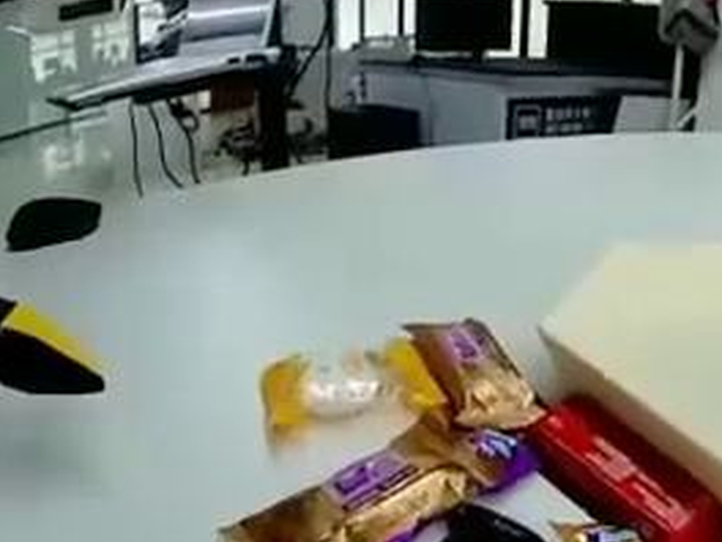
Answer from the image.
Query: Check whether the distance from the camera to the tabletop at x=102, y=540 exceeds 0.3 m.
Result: No
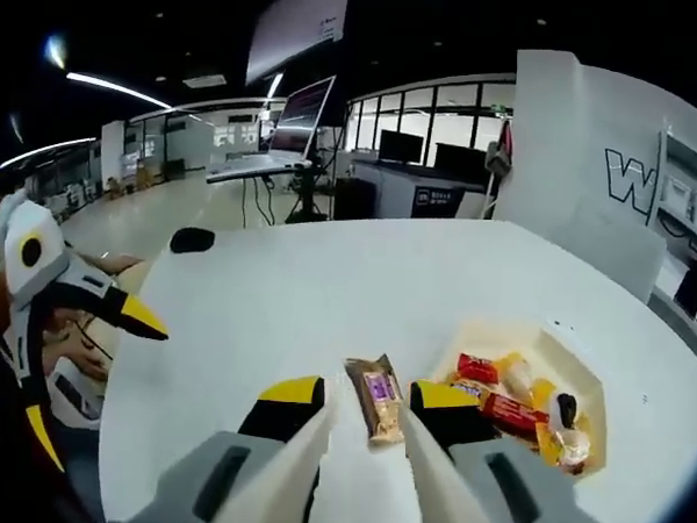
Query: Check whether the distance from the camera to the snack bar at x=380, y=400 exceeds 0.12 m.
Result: Yes
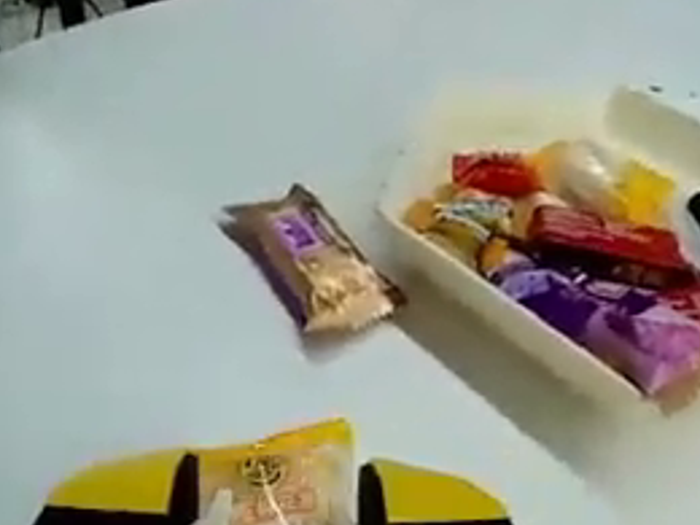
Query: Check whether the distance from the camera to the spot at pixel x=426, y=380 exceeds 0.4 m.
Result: No
